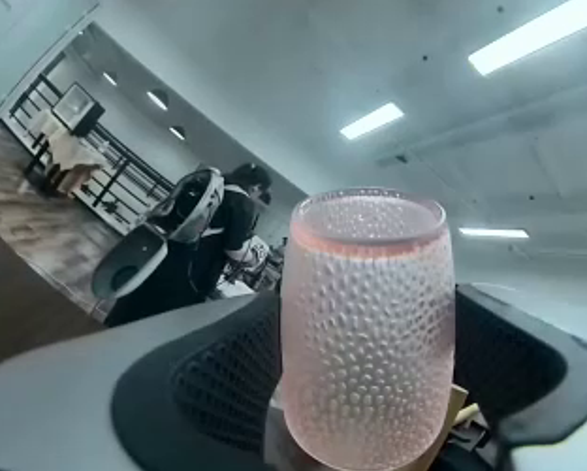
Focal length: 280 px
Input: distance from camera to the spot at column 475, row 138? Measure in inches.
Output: I'd estimate 119.7 inches.
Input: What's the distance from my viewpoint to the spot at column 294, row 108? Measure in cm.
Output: Depth: 463.4 centimeters.
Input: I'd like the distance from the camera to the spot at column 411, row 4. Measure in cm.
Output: Roughly 202.7 centimeters from the viewpoint.
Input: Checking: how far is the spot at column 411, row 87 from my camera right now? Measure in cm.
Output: Somewhere near 309.0 centimeters.
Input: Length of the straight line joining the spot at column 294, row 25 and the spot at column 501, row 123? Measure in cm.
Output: I get 311.0 centimeters.
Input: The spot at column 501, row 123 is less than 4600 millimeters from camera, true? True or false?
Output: true
